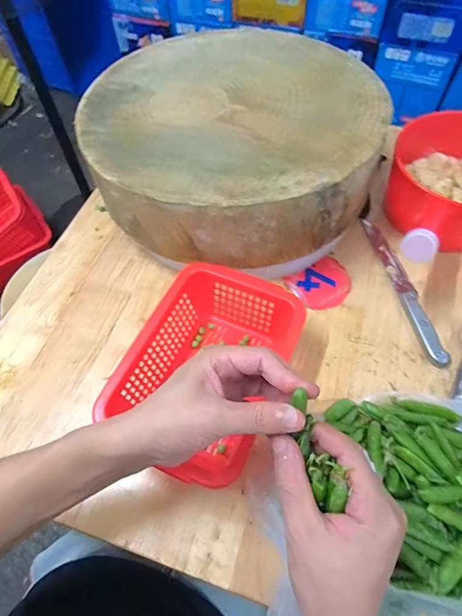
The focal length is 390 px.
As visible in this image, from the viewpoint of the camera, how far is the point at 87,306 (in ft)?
1.78

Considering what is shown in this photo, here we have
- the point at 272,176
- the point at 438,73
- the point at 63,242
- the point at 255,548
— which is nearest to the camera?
the point at 255,548

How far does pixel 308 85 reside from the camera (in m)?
0.55

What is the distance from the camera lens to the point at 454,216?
1.779ft

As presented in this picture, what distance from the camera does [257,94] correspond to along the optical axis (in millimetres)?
553

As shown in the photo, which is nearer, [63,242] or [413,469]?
[413,469]

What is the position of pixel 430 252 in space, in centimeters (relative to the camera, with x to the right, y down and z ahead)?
(21.3, -6.0, 41.6)

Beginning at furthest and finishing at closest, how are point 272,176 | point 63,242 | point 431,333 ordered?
1. point 63,242
2. point 431,333
3. point 272,176

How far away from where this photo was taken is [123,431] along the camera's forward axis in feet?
0.93

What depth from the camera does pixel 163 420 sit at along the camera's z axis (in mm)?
273

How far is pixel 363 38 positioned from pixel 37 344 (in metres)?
1.24

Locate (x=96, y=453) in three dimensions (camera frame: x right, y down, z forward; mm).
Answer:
(-98, 107, 285)

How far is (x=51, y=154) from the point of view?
1873 mm

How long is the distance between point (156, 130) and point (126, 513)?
46.2 cm

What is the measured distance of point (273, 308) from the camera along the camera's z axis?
0.46 m

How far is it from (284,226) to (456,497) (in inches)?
12.71

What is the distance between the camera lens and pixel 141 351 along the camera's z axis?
0.43m

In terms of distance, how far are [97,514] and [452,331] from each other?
46.9 centimetres

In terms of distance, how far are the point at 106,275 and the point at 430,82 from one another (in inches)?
45.99

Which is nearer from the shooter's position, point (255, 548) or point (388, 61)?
point (255, 548)

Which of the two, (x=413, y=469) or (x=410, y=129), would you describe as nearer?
(x=413, y=469)

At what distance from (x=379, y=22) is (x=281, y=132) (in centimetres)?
90.7

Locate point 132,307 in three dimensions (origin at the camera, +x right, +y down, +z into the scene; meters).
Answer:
(-0.138, -0.001, 0.540)
